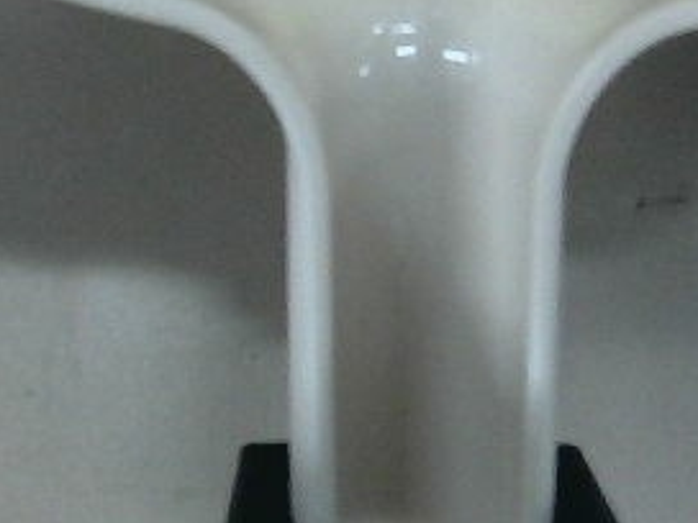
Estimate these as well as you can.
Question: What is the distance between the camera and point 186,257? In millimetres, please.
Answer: 206 millimetres

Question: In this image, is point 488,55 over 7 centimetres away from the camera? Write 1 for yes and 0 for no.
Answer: 1

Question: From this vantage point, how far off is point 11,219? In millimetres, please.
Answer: 201 millimetres

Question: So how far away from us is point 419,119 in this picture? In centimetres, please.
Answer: 14.9 centimetres

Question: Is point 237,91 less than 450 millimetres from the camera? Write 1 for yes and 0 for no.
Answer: 1

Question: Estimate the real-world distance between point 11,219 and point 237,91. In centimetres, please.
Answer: 4.4 centimetres

